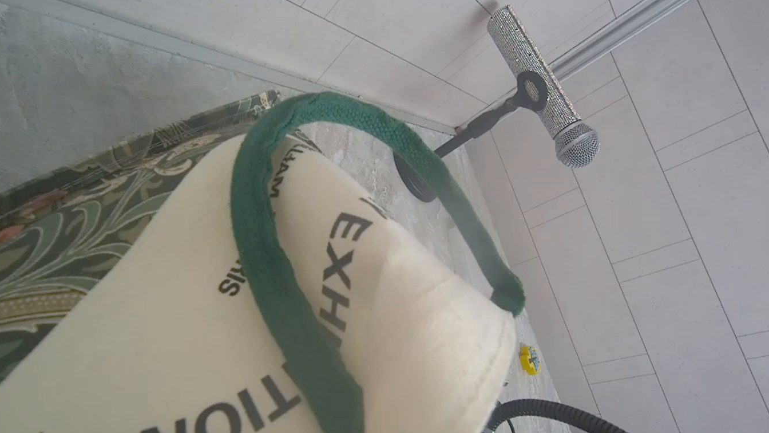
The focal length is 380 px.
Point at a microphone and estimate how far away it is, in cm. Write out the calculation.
Pixel: (574, 137)
Edges: (501, 8), (587, 164)
Span in pixels = sqrt((587 - 501)^2 + (164 - 8)^2) = 178 px
Physical span ≈ 23.5 cm
Distance from the camera = focal length * physical span / span in pixels = 380 * 23.5 / 178 = 50.2 cm
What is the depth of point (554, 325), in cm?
84.5
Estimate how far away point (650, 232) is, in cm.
71.4
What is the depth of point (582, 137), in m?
0.472
